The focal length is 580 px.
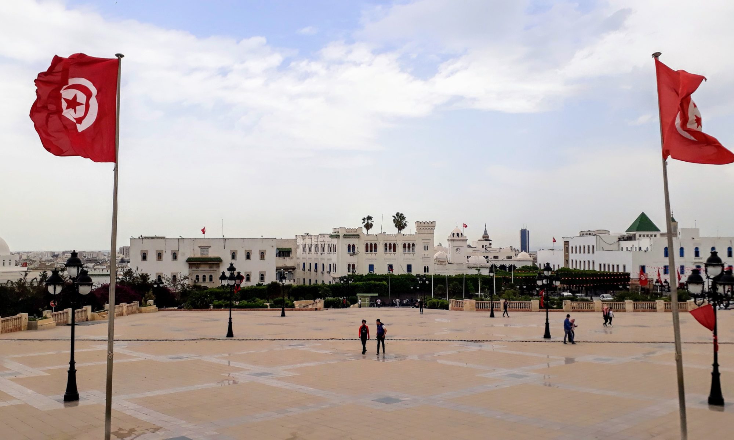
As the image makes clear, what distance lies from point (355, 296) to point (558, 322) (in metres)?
41.4

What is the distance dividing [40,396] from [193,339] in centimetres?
1191

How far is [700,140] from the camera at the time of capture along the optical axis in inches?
416

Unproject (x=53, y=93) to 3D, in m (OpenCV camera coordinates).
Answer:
(-6.07, -2.45, 11.24)

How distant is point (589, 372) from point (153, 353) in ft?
51.8

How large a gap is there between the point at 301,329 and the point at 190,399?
54.5ft

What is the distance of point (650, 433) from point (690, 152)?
5635mm

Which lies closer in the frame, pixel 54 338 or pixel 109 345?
pixel 109 345

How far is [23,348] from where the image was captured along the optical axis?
77.1ft

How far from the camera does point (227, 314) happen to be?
1606 inches

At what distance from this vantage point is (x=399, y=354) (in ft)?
73.5

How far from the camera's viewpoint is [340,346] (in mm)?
24422

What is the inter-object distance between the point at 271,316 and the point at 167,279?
134 ft

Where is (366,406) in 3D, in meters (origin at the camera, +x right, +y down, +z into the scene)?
(-0.02, 4.46, 13.85)

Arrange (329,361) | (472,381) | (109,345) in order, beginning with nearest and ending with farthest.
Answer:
(109,345)
(472,381)
(329,361)

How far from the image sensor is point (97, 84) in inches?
448

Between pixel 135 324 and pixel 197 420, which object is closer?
pixel 197 420

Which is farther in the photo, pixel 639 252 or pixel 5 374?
pixel 639 252

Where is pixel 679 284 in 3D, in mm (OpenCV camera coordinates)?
(38416, 7918, 71312)

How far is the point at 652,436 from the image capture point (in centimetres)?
1148

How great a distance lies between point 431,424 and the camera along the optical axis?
12281 millimetres

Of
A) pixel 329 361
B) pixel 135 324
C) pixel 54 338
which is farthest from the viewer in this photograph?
pixel 135 324

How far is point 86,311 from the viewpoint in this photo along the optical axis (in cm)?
3566
